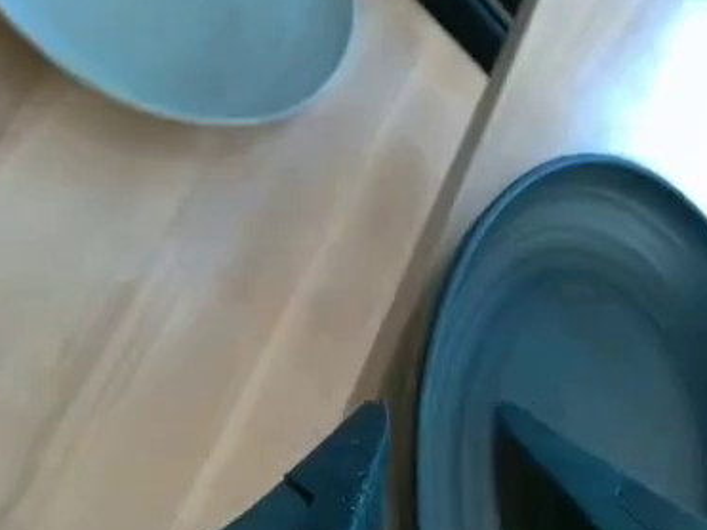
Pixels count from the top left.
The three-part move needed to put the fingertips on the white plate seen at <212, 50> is 10.3 centimetres left, 7.5 centimetres up and 24.7 centimetres forward.
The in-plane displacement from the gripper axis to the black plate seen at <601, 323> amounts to 6.2 centimetres right and 2.0 centimetres down.
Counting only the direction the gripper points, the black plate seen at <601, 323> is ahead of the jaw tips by 10.5 centimetres.
